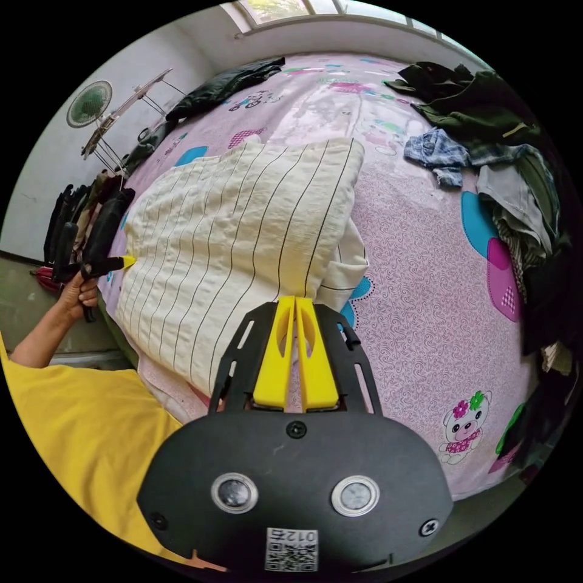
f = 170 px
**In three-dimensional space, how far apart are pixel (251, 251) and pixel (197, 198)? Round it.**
Around 6in.

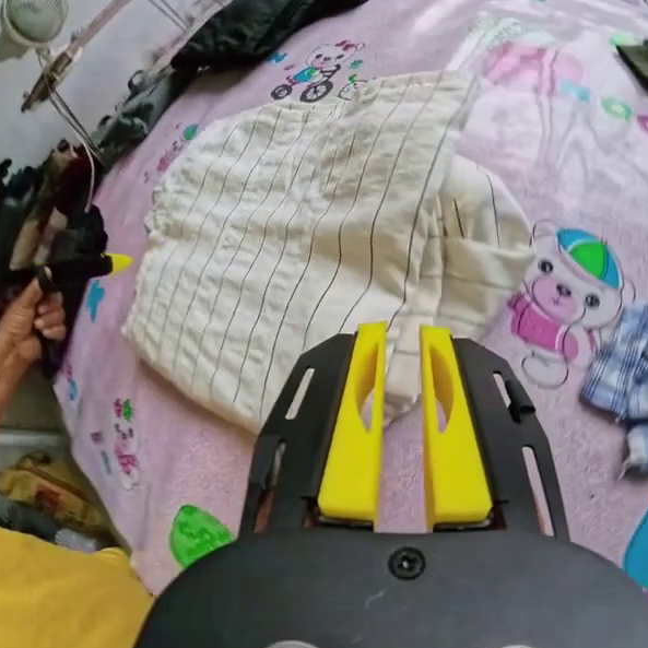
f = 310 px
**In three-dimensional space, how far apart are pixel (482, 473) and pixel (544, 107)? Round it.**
Around 15in.

